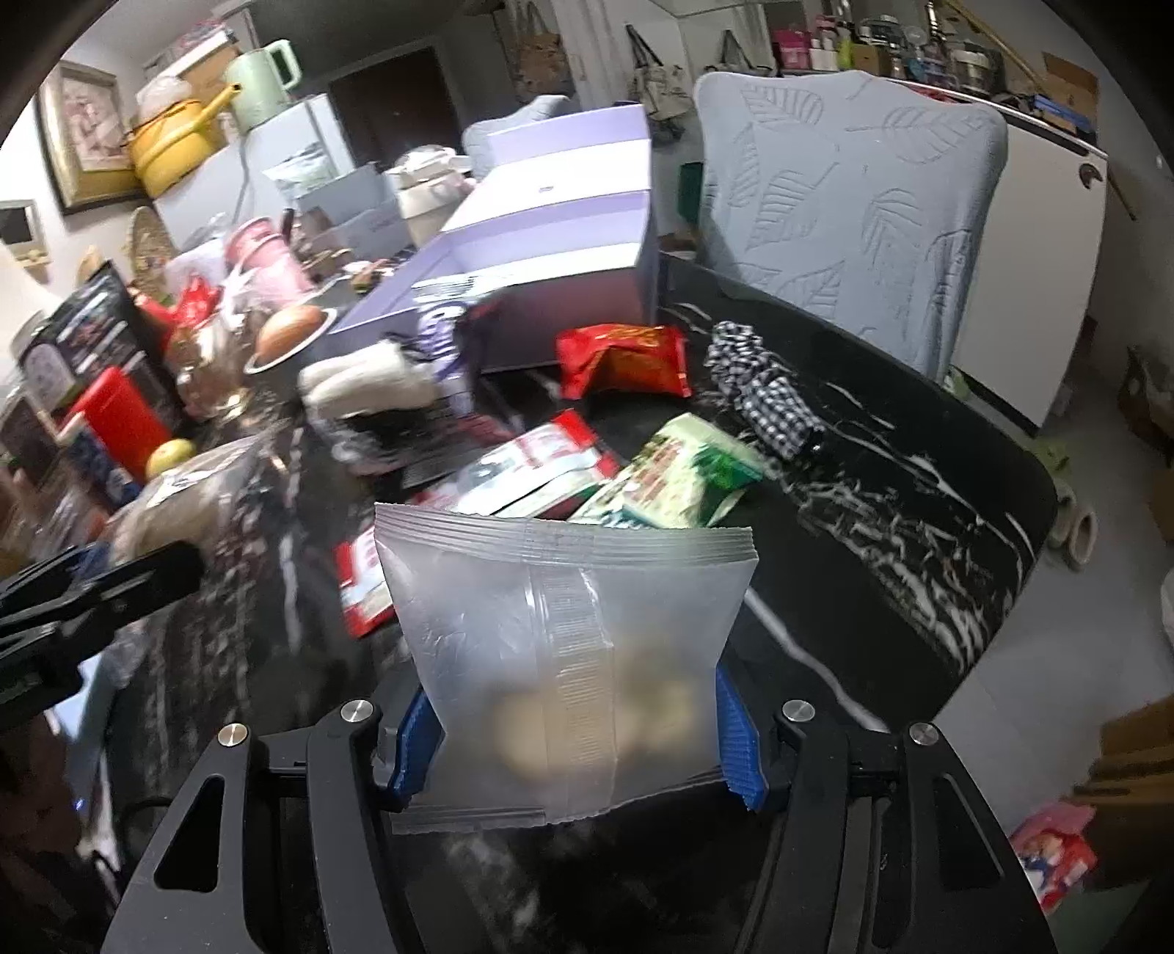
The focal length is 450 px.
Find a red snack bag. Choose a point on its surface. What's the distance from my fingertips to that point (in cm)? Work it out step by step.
Where the fingertips would meet: at (582, 625), depth ≈ 12.9 cm
Red snack bag: at (624, 359), depth ≈ 21.9 cm
Ahead = object depth - fingertip depth = 21.9 - 12.9 = 9.0 cm
Right of the fingertips ≈ 2.2 cm
Down from the fingertips ≈ -10.7 cm
Straight-line distance = √(ahead² + right² + down²) = √(9.0² + 2.2² + (-10.7)²) = 14.2 cm
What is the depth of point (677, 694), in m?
0.090
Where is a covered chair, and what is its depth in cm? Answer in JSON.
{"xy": [851, 213], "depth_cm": 36.7}
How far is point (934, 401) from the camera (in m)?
0.186
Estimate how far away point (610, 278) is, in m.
0.223
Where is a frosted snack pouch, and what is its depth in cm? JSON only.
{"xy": [558, 646], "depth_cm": 8.4}
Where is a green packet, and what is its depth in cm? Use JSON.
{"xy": [675, 470], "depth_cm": 17.7}
